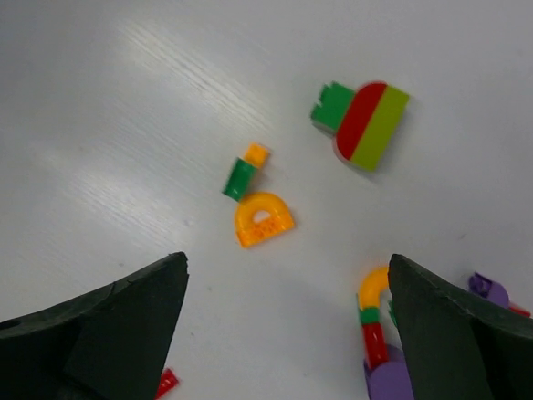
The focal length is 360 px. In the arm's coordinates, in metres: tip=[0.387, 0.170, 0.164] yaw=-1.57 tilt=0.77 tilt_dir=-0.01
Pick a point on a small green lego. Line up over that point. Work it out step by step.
Small green lego: at (242, 173)
Where the gripper would land: (293, 221)
Offset right in the picture: about -0.040 m
Offset up in the picture: about 0.038 m
Picture right, in the arm's axes = (cos(yaw), sin(yaw)) = (cos(-1.57), sin(-1.57)) = (0.001, -1.000)
Picture up, in the arm's axes = (-sin(yaw), cos(yaw)) = (1.000, 0.001)
Move = offset right * picture right + offset up * picture up = -0.040 * (0.001, -1.000) + 0.038 * (1.000, 0.001) = (0.038, 0.040) m
Target = tip + move = (0.387, 0.170) + (0.038, 0.040) = (0.425, 0.210) m
Distance to move = sqrt(0.038^2 + 0.040^2) = 0.055 m
Lined up before the move (within 0.02 m)? 0.055 >= 0.02, so no
